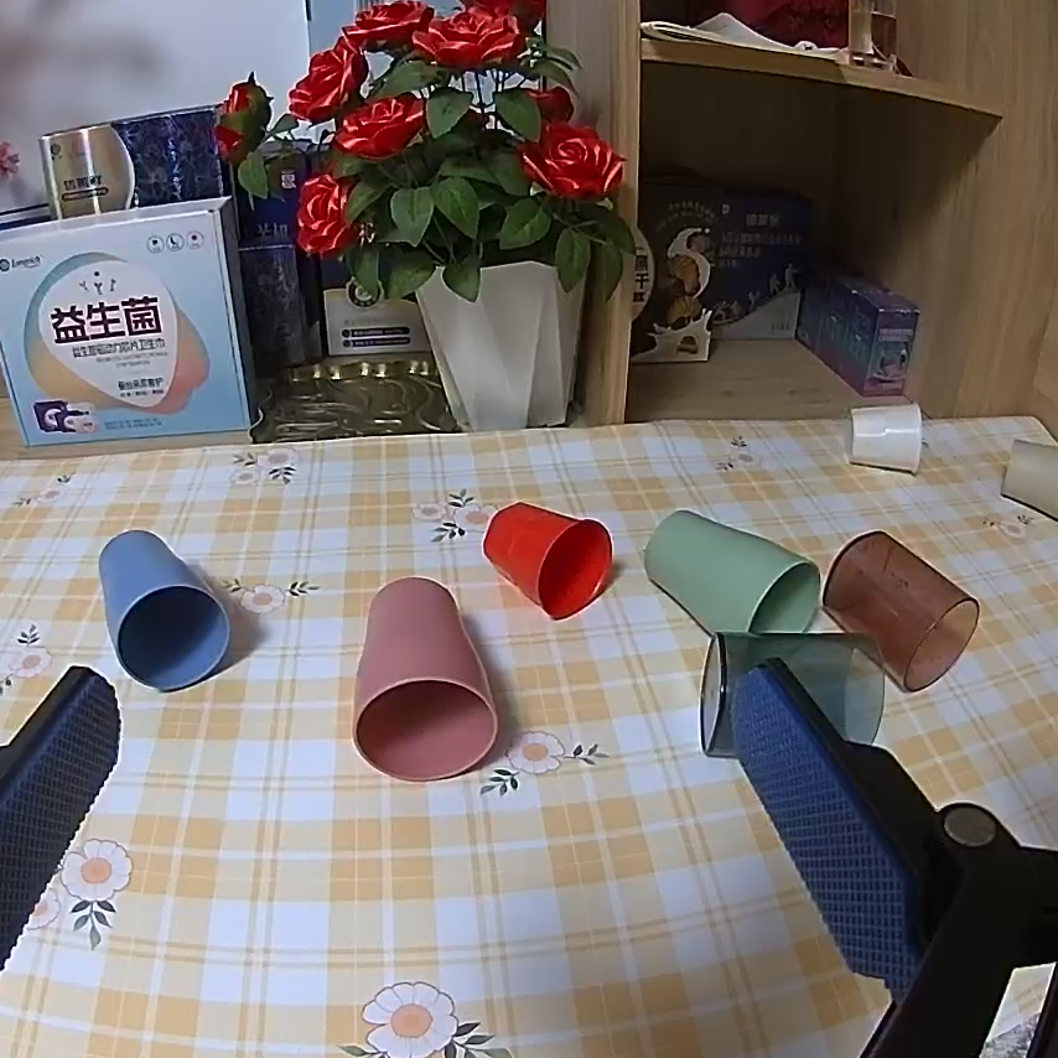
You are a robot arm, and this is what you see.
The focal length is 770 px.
In image coordinates, must the pink cup at <423, 724> move up or down to reach the red cup at <519, 534>? Format: JSON -> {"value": "up"}
For the blue cup at <167, 623> to end up at the green cup at <732, 579>, does it shift right or left? Format: JSON -> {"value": "right"}
Pretend the robot grabs the green cup at <732, 579> and brings it to the red cup at <519, 534>. Does the gripper carry it left or right in the frame? Format: JSON -> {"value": "left"}
